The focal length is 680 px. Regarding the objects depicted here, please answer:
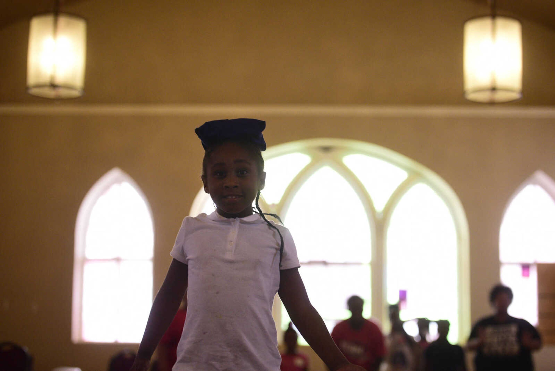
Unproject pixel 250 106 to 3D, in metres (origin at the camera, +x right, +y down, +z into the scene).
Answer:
(-0.30, -0.88, 7.48)

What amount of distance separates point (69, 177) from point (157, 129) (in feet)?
3.71

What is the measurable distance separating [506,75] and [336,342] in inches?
102

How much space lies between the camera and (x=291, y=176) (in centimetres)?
791

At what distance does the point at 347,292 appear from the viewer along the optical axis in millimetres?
7676

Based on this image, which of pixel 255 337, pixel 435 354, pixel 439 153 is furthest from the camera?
pixel 439 153

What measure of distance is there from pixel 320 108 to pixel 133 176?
2.21m

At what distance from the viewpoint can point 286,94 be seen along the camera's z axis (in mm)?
7547

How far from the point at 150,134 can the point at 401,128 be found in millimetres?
2789

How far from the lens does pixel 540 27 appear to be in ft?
25.2

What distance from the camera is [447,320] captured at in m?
5.07

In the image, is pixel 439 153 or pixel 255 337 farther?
pixel 439 153

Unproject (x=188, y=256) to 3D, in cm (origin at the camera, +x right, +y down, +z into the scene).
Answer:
(-22, 17, 167)

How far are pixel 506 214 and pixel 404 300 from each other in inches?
59.9

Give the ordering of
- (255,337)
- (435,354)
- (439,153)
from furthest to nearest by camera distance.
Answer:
(439,153) → (435,354) → (255,337)

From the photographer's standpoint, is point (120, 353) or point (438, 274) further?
point (438, 274)

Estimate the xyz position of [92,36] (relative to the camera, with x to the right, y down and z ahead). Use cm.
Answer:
(-211, -169, 772)

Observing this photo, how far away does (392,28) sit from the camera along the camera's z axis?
25.0ft

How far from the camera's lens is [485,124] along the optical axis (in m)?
7.52

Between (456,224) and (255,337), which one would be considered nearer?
(255,337)

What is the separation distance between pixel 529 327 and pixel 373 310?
294 cm

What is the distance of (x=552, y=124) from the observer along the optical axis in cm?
750

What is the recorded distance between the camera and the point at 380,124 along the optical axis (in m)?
7.50
